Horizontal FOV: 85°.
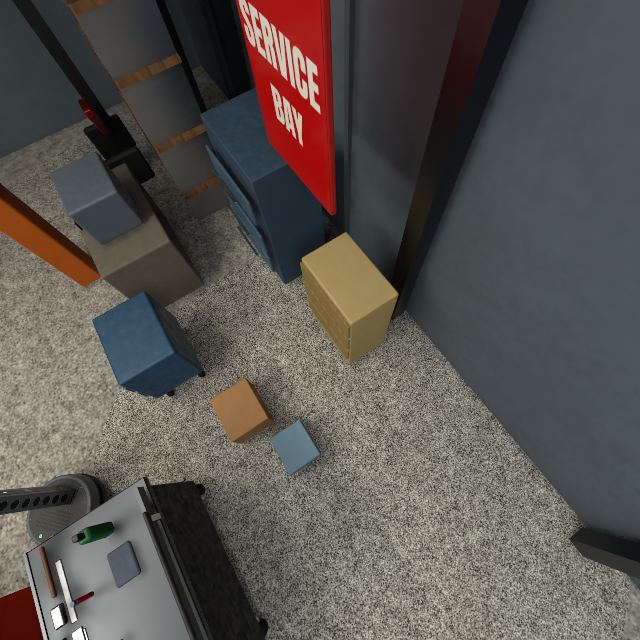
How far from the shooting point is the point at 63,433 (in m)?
2.766

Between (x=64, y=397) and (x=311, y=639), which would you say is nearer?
(x=311, y=639)

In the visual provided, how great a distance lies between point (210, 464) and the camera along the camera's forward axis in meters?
2.609

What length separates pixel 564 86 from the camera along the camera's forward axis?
40.40 inches

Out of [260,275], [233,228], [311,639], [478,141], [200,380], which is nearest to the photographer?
[478,141]

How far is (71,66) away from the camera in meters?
2.716

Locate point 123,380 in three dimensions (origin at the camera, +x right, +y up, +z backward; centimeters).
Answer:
(-123.1, -37.9, -218.8)

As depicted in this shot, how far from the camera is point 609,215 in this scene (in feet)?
3.655

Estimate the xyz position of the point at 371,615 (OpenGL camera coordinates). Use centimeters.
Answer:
(32.6, -186.9, -220.8)

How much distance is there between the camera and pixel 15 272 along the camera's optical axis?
338.4 cm

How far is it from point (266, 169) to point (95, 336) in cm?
221.5

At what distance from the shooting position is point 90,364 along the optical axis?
297.3 centimetres

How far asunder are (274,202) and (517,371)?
5.872ft

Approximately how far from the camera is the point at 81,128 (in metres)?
4.106

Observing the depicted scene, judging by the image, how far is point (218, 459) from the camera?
2.619 meters

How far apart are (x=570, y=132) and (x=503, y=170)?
0.292m

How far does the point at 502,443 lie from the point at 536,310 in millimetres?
1347

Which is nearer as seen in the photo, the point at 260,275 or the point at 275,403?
the point at 275,403

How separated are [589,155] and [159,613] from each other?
8.085 ft

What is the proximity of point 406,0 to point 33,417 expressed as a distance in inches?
143.60

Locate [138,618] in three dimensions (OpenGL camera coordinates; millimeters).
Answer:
(-825, -1357, -1587)

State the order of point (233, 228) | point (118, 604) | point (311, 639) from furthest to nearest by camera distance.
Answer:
point (233, 228), point (311, 639), point (118, 604)

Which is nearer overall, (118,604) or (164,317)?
(118,604)
